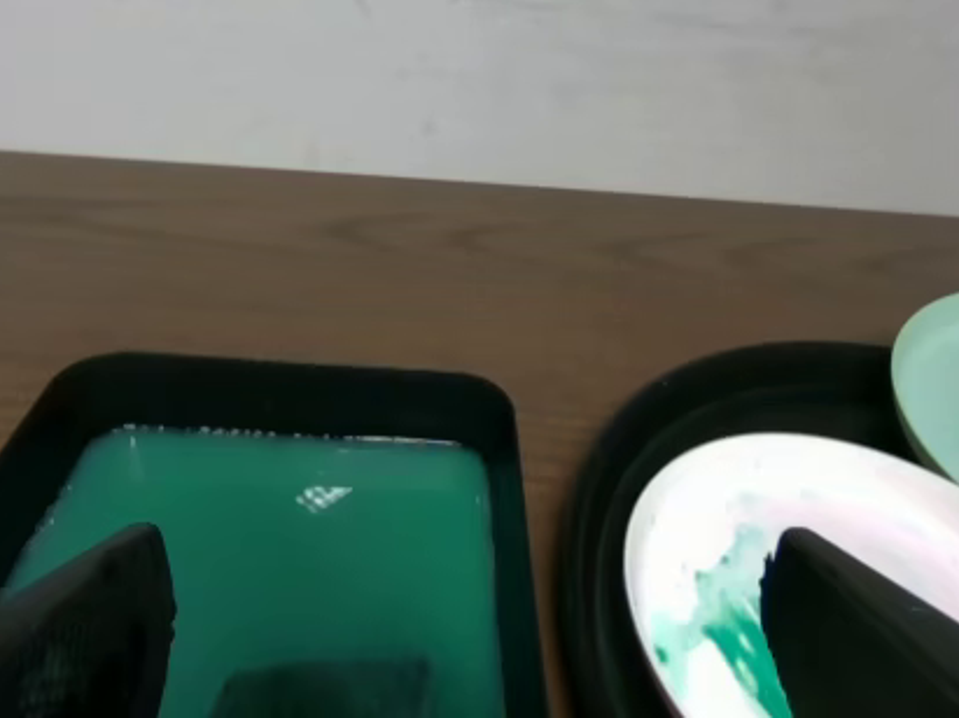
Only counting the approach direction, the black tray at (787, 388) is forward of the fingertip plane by 271 mm.
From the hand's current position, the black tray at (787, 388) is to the right.
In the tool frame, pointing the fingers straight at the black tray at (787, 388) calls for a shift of 169 mm to the right and 147 mm down.
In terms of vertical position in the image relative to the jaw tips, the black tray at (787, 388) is further up.
